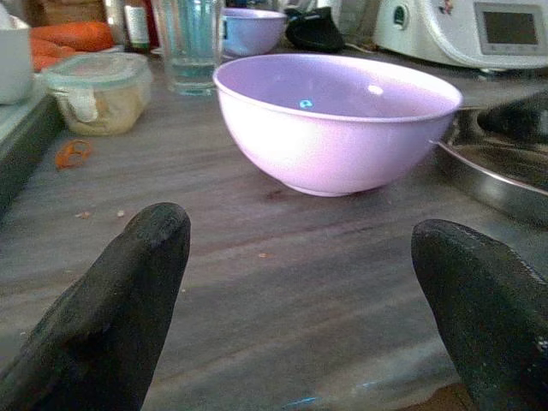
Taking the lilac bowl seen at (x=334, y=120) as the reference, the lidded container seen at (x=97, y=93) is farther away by 95 mm.
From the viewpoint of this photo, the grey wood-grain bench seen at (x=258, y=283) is 153 mm away.
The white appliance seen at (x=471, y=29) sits 507 mm from the camera.
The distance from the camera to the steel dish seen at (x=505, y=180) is 204 mm.
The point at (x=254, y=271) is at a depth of 159 mm.
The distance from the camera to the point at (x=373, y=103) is 257 mm.
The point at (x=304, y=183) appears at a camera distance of 191 mm.
